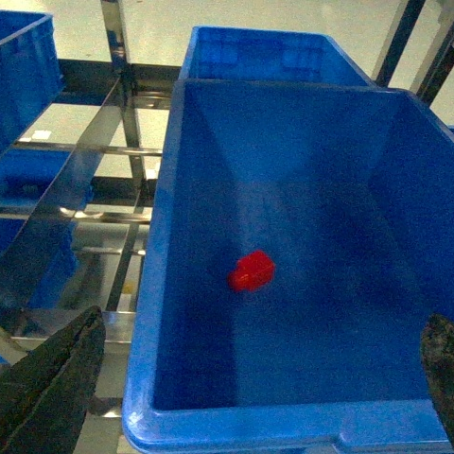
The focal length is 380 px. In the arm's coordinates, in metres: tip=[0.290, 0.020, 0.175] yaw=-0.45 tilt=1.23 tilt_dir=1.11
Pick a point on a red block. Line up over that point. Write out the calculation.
Red block: at (252, 272)
Spot straight below the gripper: (233, 433)
Error right in the image ≈ 0.032 m
Error up in the image ≈ 0.216 m
Image right, in the arm's axes = (cos(yaw), sin(yaw)) = (cos(-0.45), sin(-0.45)) = (0.900, -0.435)
Image up, in the arm's axes = (-sin(yaw), cos(yaw)) = (0.435, 0.900)
Move = error right * image right + error up * image up = 0.032 * (0.900, -0.435) + 0.216 * (0.435, 0.900) = (0.123, 0.180) m
Target = tip + move = (0.290, 0.020) + (0.123, 0.180) = (0.413, 0.200) m
Distance to move = sqrt(0.123^2 + 0.180^2) = 0.218 m
Lined up already (within 0.02 m)? 0.218 >= 0.02, so no
